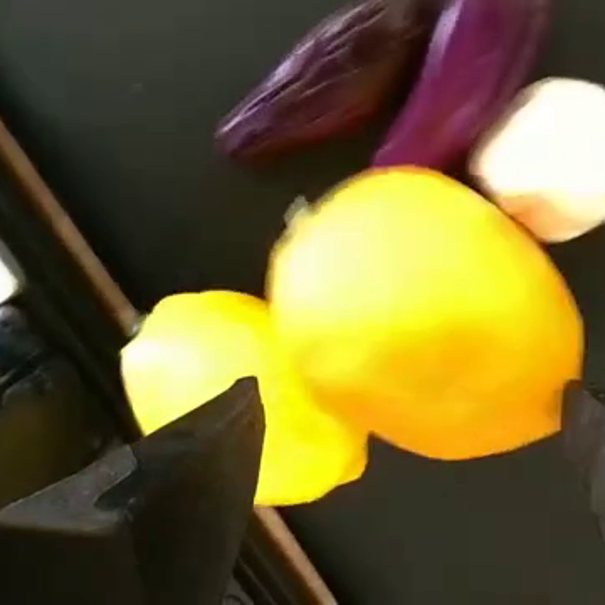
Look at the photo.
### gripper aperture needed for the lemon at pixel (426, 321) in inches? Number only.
2.6

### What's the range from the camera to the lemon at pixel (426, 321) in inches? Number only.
3.9

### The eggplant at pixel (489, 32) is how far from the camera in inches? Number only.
4.1

